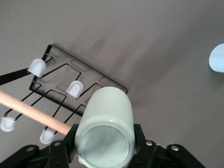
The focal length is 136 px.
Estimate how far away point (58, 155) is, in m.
0.093
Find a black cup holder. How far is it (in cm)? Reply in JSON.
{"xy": [85, 71], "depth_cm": 34.8}
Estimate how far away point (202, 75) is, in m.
0.367
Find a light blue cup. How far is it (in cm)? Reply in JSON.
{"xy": [217, 57], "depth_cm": 33.2}
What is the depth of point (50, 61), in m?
0.335
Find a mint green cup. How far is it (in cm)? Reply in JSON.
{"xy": [105, 126], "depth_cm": 12.0}
